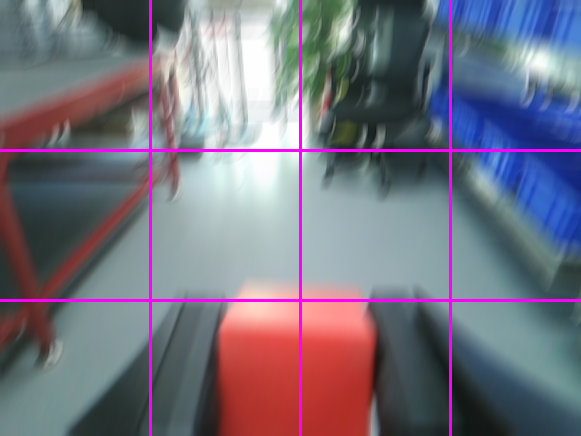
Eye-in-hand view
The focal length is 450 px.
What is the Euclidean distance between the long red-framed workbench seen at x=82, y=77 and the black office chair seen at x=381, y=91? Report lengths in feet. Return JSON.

{"result_ft": 5.6}

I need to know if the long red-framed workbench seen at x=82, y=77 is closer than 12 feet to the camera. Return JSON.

{"result": true}

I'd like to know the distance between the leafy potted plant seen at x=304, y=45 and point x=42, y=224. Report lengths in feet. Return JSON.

{"result_ft": 6.9}

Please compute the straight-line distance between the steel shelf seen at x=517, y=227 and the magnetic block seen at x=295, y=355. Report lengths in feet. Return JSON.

{"result_ft": 5.4}

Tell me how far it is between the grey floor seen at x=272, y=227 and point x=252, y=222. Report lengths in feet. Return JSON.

{"result_ft": 0.4}

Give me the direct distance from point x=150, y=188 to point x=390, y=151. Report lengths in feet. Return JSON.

{"result_ft": 5.2}

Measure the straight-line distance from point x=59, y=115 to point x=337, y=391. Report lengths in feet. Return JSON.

{"result_ft": 5.4}

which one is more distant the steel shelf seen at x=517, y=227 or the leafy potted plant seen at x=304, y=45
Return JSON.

{"result": "leafy potted plant"}

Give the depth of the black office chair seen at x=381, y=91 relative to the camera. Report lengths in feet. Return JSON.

{"result_ft": 9.2}

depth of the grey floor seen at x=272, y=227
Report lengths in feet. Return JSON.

{"result_ft": 7.3}

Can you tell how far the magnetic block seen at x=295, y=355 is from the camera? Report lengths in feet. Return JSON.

{"result_ft": 0.3}

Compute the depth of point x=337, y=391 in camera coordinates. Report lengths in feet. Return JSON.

{"result_ft": 0.3}

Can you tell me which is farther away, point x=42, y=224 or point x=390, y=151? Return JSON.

{"result": "point x=390, y=151"}

